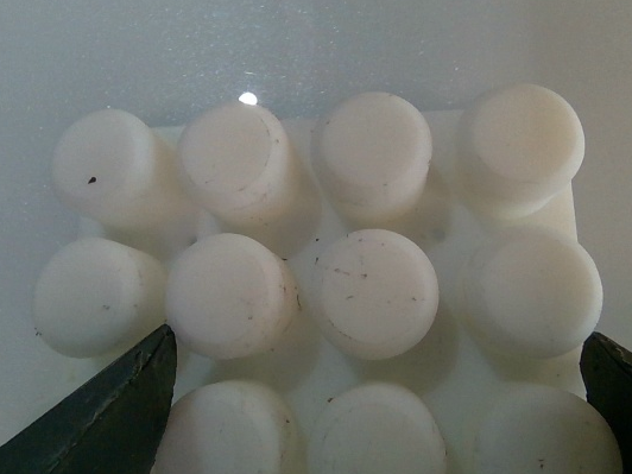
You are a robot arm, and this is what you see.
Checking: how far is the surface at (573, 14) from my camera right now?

12.7 centimeters

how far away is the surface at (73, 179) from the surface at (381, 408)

8.0 centimeters

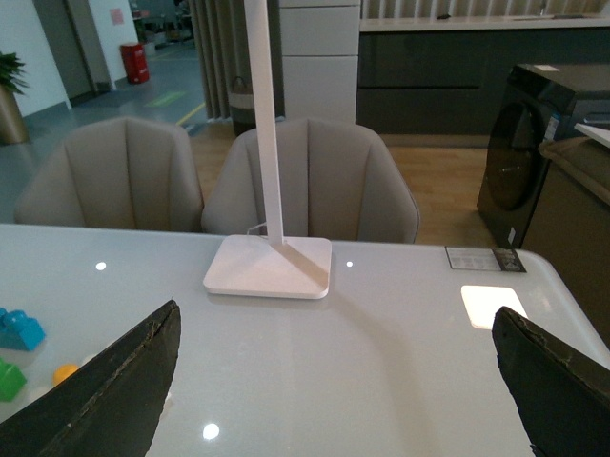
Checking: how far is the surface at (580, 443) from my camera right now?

7.3 centimeters

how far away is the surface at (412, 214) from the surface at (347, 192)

17.7 centimeters

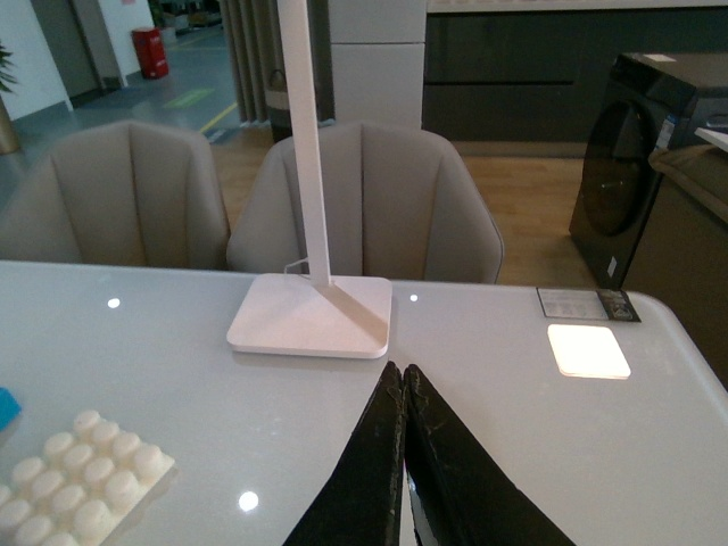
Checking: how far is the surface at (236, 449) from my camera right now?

49.4 centimeters

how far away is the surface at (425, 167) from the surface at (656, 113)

120.2 centimeters

